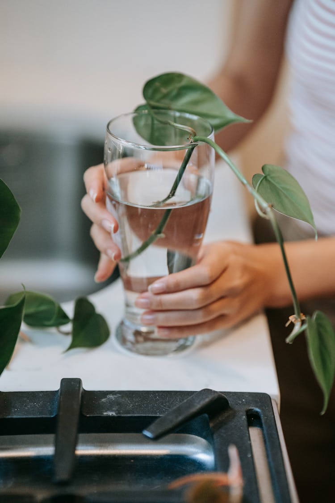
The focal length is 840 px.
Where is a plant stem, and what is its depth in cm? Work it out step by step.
Location: (266, 213)
Opposite edges: (205, 137), (299, 318)
Span in pixels = sqrt((299 - 205)**2 + (318 - 137)**2) = 204 px
Physical span ~ 13.2 cm
Distance = focal length * physical span / span in pixels = 840 * 13.2 / 204 = 54.4 cm
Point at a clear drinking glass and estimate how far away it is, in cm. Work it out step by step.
Location: (156, 209)
Opposite edges: (146, 354), (162, 111)
Span in pixels = sqrt((162 - 146)**2 + (354 - 111)**2) = 244 px
Physical span ~ 18.6 cm
Distance = focal length * physical span / span in pixels = 840 * 18.6 / 244 = 64.0 cm
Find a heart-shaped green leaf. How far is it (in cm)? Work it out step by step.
Location: (188, 99)
Opposite edges: (146, 82), (247, 120)
Span in pixels = sqrt((247 - 146)**2 + (120 - 82)**2) = 108 px
Physical span ~ 8.5 cm
Distance = focal length * physical span / span in pixels = 840 * 8.5 / 108 = 66.1 cm
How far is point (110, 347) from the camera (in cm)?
68.9
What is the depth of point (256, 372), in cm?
66.5
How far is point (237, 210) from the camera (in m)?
0.912
